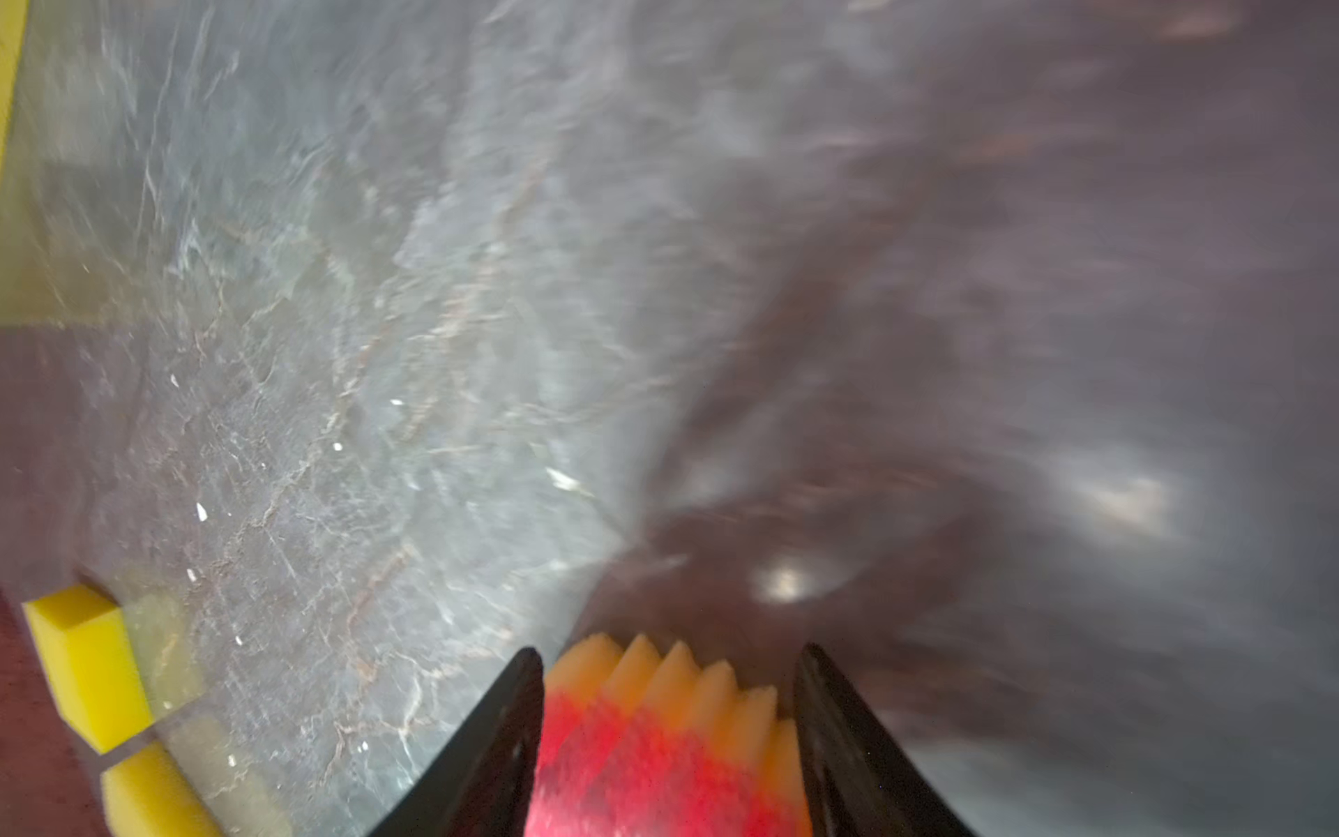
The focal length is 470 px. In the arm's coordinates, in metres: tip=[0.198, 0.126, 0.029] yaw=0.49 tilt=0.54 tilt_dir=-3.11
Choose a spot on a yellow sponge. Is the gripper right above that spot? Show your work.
Yellow sponge: at (150, 803)
Where the gripper would land: (695, 615)
Error right in the picture ~ -0.365 m
Error up in the picture ~ -0.235 m
Picture right, in the arm's axes = (cos(yaw), sin(yaw)) = (cos(0.49), sin(0.49)) = (0.882, 0.471)
Picture up, in the arm's axes = (-sin(yaw), cos(yaw)) = (-0.471, 0.882)
Move = error right * picture right + error up * picture up = -0.365 * (0.882, 0.471) + (-0.235) * (-0.471, 0.882) = (-0.211, -0.379) m
Goal = tip + move = (0.198, 0.126) + (-0.211, -0.379) = (-0.013, -0.253) m
Distance to move = sqrt((-0.211)**2 + (-0.379)**2) = 0.434 m
Lined up (within 0.02 m)? 0.434 >= 0.02, so no
